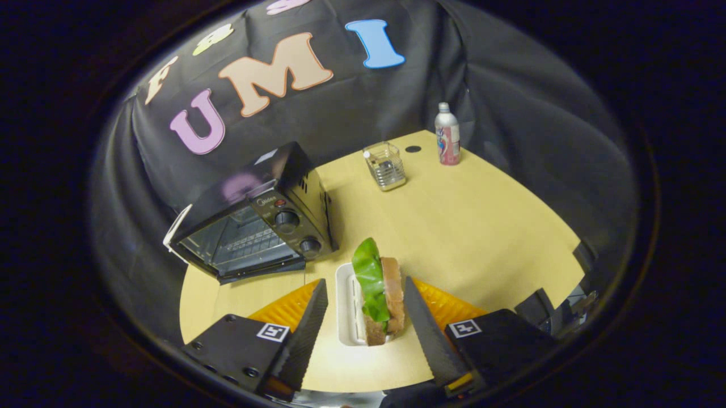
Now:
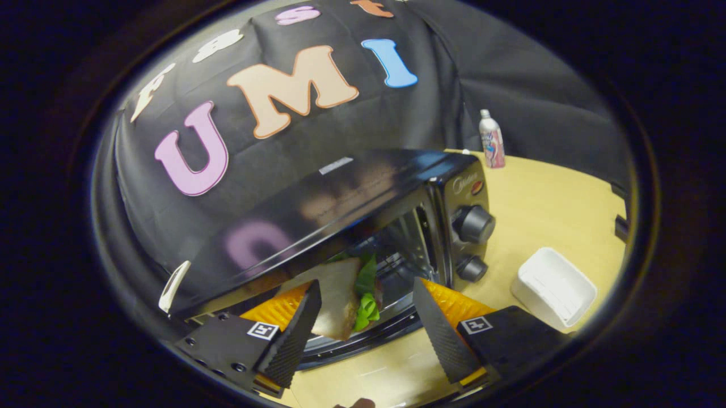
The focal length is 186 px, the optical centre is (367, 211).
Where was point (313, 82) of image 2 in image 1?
[290, 68]
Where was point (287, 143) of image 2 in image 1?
[268, 118]
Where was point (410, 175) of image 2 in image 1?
[249, 193]
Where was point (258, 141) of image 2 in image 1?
[245, 118]
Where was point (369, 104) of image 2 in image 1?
[345, 84]
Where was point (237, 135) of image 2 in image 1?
[231, 113]
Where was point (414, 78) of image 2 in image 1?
[400, 59]
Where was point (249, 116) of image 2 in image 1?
[237, 100]
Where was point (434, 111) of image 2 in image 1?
[418, 91]
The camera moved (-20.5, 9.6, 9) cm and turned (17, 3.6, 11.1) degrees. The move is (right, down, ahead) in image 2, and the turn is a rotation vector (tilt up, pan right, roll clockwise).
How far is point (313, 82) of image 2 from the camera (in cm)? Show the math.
Same point in image 1: (290, 68)
Lens distortion: too large to triangulate
Estimated depth ≈ 42.8 cm
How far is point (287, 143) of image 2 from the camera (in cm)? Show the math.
Same point in image 1: (268, 118)
Lens distortion: too large to triangulate
Estimated depth ≈ 49.7 cm
